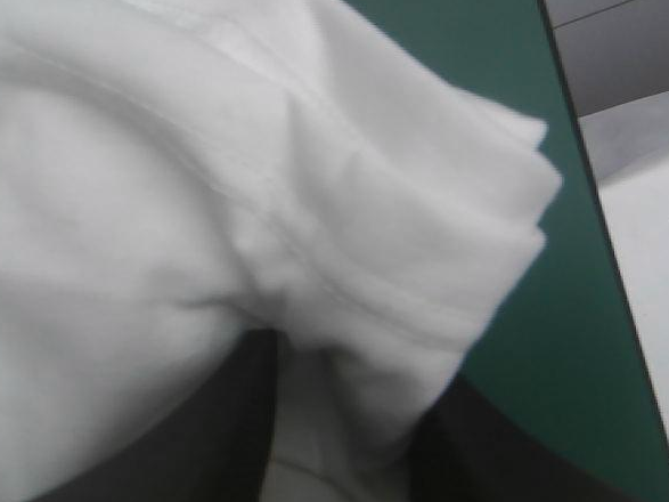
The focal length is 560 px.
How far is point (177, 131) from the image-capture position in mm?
104

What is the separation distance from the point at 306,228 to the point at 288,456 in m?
0.048

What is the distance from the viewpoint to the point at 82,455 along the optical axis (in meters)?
0.113

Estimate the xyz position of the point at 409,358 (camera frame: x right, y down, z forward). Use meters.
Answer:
(0.014, 0.020, 0.105)

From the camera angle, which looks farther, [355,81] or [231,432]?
[355,81]

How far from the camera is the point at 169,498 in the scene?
64 millimetres

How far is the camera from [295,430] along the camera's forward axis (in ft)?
0.390

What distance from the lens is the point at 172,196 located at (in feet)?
0.361

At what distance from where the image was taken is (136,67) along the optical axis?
10.2cm

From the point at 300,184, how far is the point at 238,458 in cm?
4.9

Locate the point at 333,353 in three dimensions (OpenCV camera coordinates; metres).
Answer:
(0.000, 0.020, 0.111)

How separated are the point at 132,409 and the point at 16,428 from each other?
0.85 inches

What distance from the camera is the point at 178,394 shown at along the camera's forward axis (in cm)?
11.4

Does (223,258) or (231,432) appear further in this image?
(223,258)

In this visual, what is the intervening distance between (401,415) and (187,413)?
4.3 cm

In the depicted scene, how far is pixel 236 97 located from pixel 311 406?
0.063 metres

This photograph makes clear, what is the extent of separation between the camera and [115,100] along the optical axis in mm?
105

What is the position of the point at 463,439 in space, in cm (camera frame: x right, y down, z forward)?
(1.8, 2.6, 8.0)

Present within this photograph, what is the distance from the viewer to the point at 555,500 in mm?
66

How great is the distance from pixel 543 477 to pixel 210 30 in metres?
0.091
